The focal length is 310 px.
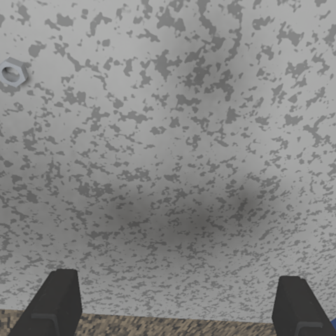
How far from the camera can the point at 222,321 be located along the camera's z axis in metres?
2.497

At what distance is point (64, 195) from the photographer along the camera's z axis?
0.797 feet

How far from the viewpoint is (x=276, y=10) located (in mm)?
163

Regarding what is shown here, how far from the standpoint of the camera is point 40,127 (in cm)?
20.1

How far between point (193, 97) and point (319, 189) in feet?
0.488

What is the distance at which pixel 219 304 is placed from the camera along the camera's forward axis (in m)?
0.395

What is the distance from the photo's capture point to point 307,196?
0.877ft

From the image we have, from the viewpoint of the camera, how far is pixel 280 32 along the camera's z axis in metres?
0.171

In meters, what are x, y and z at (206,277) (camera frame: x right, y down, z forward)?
(0.044, 0.124, 0.346)

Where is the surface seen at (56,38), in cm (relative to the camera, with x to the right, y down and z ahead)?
(-5.9, -6.9, 16.6)

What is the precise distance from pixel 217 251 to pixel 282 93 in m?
0.178

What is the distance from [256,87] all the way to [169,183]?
9.8 cm

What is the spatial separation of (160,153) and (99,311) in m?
0.254

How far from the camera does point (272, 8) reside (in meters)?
0.163

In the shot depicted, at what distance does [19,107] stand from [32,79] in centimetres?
2.2

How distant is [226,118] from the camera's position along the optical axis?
0.207 m

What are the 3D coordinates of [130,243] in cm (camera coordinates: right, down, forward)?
(-3.5, 7.1, 29.1)
